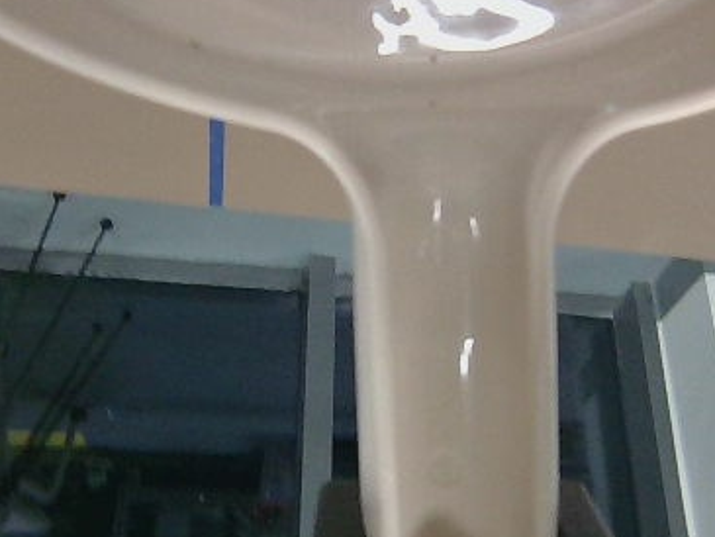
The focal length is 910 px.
Could you estimate how far the surface at (400, 361) is from the camera? Reply in plain English. -> About 137 mm.
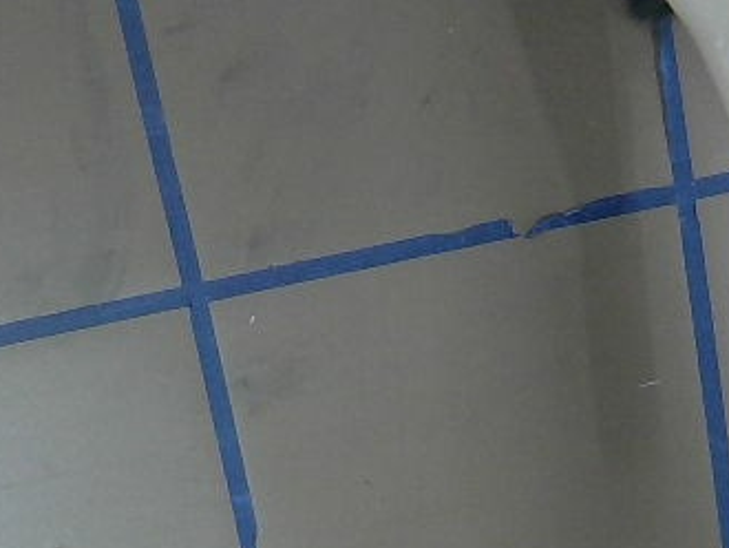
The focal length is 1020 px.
Could you estimate how far the surface at (681, 120) is from the camera? Reply in plain English. -> About 492 mm.
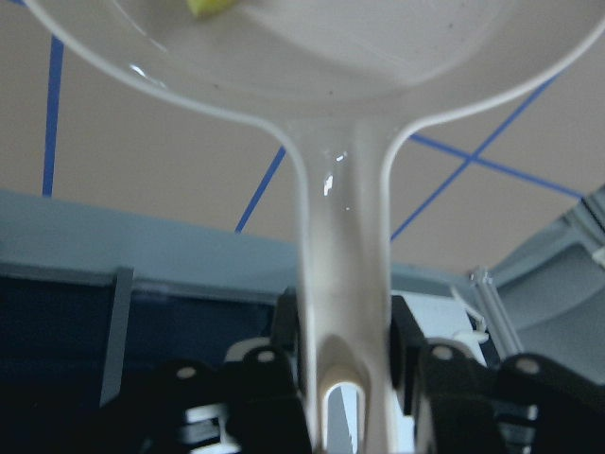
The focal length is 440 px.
Could you estimate how far the surface at (418, 162) is from the camera? Reply in plain English. -> About 528 mm.
